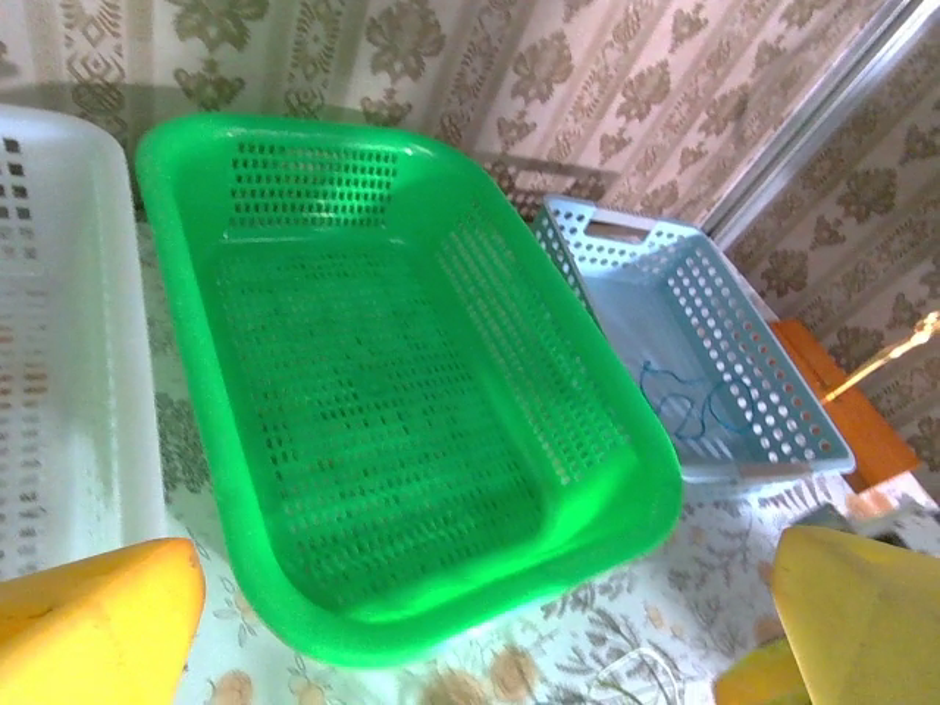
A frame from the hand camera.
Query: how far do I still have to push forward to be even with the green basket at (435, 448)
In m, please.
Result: 0.267 m
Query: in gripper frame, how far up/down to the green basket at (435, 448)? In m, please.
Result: Down: 0.166 m
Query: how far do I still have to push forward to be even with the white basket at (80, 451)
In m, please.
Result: 0.188 m
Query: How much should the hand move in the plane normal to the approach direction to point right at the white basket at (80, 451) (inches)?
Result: Left: 8.7 in, down: 4.5 in
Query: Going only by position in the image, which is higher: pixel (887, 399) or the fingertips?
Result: Pixel (887, 399)
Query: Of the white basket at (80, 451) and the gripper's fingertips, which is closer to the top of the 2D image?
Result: The white basket at (80, 451)
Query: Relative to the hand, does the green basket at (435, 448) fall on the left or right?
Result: Left
